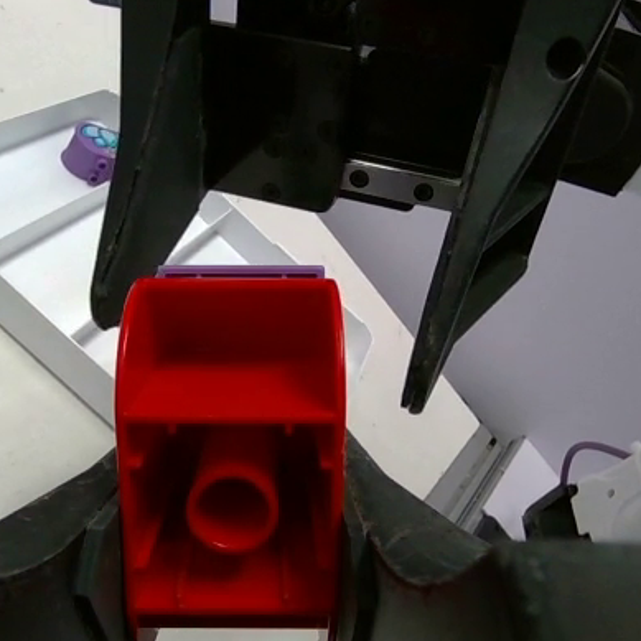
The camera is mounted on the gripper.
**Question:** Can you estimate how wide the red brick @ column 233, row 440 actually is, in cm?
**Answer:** ~3.3 centimetres.

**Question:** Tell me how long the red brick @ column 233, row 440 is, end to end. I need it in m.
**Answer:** ~0.055 metres.

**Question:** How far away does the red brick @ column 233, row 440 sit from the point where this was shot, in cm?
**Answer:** ~9.8 centimetres.

